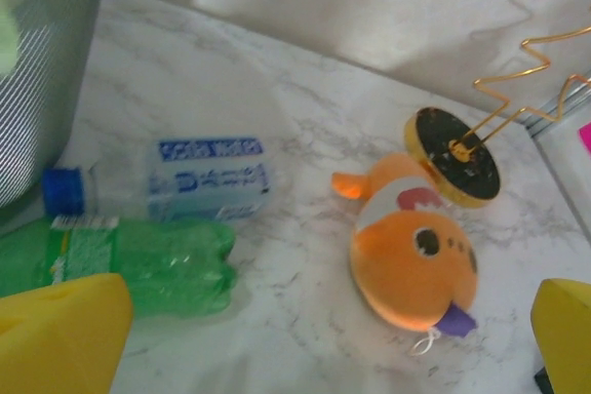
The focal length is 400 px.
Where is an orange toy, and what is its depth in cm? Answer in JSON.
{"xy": [414, 262], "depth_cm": 29.0}
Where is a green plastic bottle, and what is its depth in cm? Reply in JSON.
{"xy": [176, 272], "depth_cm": 22.7}
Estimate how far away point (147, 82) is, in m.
0.361
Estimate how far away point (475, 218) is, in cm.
51.1
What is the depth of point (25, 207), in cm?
24.2
